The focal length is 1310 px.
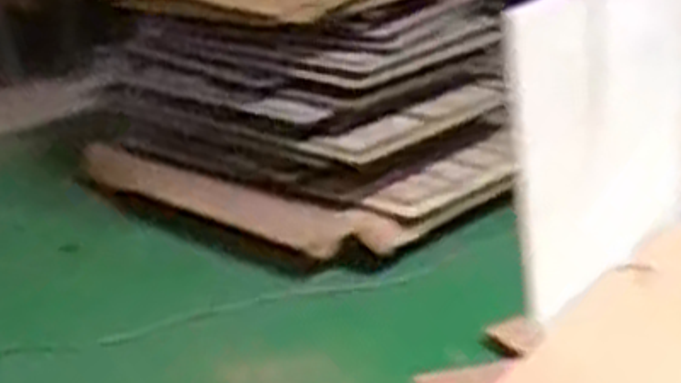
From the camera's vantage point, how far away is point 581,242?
5.393 ft

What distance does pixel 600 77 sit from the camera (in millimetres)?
1594

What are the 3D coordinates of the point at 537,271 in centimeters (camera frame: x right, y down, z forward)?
(23.2, 9.4, 154.9)

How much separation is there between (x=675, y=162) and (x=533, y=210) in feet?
1.33

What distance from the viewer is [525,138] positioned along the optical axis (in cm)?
147.7

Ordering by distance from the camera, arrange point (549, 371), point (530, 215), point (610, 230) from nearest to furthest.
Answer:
point (549, 371) < point (530, 215) < point (610, 230)

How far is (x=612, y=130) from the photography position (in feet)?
5.45

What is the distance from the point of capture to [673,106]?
70.42 inches

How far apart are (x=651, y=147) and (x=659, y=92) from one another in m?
0.08

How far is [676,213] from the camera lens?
6.071ft

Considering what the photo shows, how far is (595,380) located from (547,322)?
0.18m

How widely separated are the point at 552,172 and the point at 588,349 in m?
0.23

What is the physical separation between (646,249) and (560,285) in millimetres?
204

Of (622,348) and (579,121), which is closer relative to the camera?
(622,348)

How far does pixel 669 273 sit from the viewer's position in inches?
64.63

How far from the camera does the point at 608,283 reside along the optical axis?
1.61 meters

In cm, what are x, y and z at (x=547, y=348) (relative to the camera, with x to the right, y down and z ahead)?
(22.4, 16.9, 142.2)

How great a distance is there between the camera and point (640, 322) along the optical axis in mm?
1489

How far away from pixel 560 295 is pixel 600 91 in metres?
0.25

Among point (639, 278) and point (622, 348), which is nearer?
point (622, 348)

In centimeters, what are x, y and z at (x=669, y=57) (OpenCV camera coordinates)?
(43.6, -17.8, 173.0)

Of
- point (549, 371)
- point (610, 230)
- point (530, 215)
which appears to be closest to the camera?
point (549, 371)
